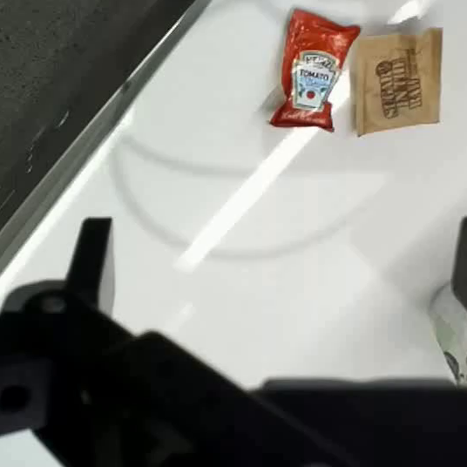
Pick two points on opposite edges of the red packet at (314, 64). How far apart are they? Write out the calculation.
Actual size ≈ 6.1 cm
Edges: (297, 125), (327, 20)
Size in the image = √((327 − 297)² + (125 − 20)²) = 109 px
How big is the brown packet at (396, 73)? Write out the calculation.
Actual size ≈ 5.6 cm
Edges: (396, 34), (397, 127)
Size in the image = √((397 − 396)² + (127 − 34)²) = 93 px
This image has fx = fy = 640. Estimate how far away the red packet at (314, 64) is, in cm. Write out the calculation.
Depth = focal length × actual size / size in the image = 640 × 6.1 / 109 = 35.8 cm
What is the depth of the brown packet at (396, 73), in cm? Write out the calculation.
Depth = focal length × actual size / size in the image = 640 × 5.6 / 93 = 38.5 cm
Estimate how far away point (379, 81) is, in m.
0.367
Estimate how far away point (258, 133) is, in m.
0.386
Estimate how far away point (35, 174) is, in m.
0.466
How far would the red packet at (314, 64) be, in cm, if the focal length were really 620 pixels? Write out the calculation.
Depth = focal length × actual size / size in the image = 620 × 6.1 / 109 = 34.7 cm
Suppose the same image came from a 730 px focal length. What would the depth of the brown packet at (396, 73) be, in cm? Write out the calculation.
Depth = focal length × actual size / size in the image = 730 × 5.6 / 93 = 44.0 cm
